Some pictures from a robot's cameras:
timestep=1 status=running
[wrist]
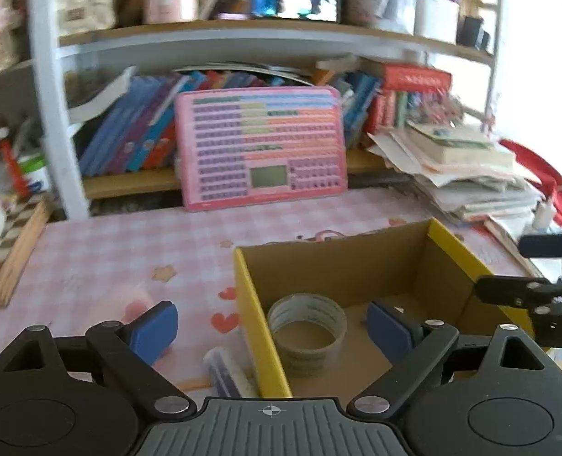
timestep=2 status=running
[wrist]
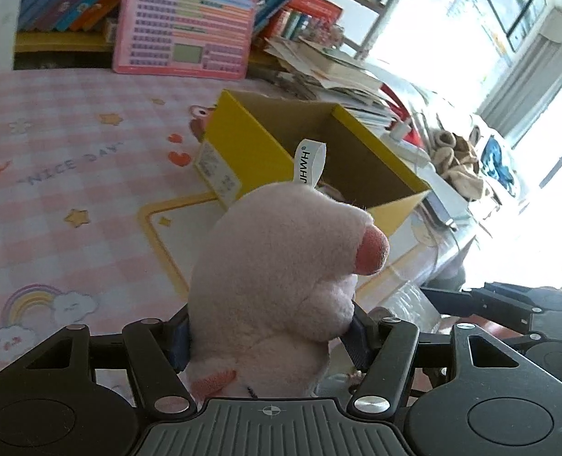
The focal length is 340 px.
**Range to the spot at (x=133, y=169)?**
Around 0.392 m

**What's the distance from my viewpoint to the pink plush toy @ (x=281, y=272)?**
Around 0.107 m

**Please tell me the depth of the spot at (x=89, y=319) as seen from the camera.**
Around 0.247 m

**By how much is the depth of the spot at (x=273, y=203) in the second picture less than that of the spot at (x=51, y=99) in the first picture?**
0.326 m

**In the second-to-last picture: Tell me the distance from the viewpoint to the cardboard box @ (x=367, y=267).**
Around 0.386 m

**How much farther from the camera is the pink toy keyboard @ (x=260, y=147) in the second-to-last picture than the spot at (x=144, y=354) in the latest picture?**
0.535 m

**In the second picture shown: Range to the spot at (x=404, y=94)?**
Around 1.421 m

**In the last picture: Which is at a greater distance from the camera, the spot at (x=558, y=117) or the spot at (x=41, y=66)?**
The spot at (x=558, y=117)

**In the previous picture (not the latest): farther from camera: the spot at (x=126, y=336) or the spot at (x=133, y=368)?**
The spot at (x=126, y=336)

